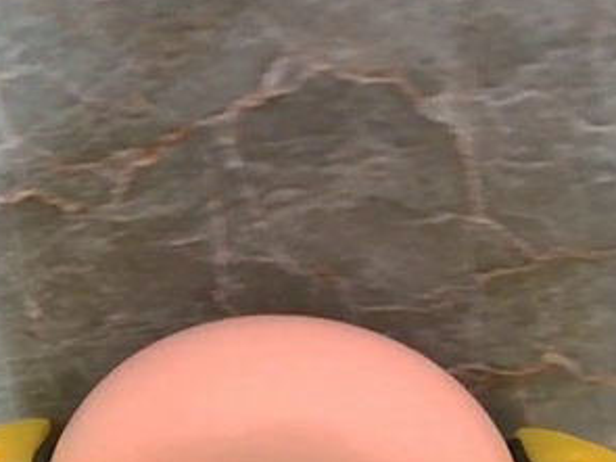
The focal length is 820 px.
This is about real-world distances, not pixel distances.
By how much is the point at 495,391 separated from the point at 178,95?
0.160ft

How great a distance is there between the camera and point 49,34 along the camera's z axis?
7.1 cm

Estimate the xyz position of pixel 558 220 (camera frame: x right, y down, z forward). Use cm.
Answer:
(2.5, -0.1, 8.1)

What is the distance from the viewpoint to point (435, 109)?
0.246 feet

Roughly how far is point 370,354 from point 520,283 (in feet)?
0.063

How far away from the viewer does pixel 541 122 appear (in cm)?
7.6

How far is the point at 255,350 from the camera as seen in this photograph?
0.074 metres

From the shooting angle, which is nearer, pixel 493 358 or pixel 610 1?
pixel 610 1

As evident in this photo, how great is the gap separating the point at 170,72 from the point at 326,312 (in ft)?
0.101

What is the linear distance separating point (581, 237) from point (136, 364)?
45 millimetres

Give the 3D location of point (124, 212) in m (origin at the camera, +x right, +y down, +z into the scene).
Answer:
(-0.018, -0.002, 0.081)

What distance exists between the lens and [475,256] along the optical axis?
84 mm

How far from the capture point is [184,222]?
0.266ft

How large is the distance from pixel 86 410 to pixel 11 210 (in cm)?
2.1

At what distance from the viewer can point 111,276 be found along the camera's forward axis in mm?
85

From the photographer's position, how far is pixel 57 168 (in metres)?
0.078

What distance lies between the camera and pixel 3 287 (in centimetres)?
8.5

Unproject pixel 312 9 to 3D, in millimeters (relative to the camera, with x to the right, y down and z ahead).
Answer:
(0, -19, 70)

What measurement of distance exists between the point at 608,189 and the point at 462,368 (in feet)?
0.084
